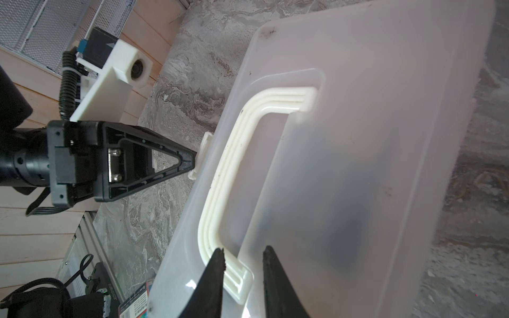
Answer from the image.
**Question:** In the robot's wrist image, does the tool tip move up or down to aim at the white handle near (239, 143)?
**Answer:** up

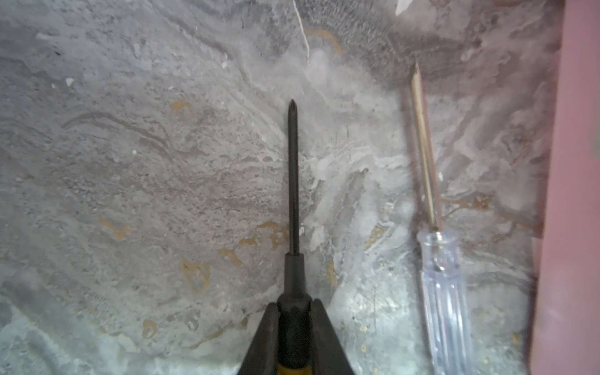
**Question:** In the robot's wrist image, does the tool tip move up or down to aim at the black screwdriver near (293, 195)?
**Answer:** up

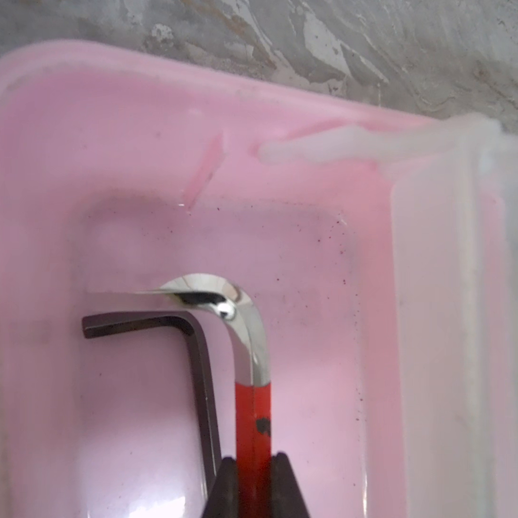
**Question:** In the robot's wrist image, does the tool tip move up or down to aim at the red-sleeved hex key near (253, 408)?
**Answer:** up

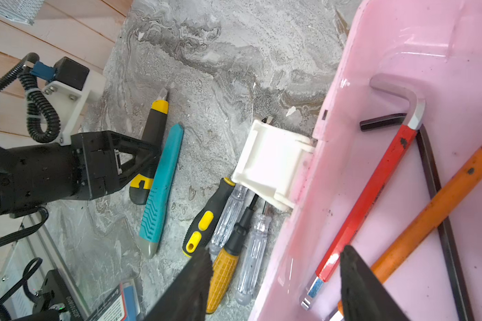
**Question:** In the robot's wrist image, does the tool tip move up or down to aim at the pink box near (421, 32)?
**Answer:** up

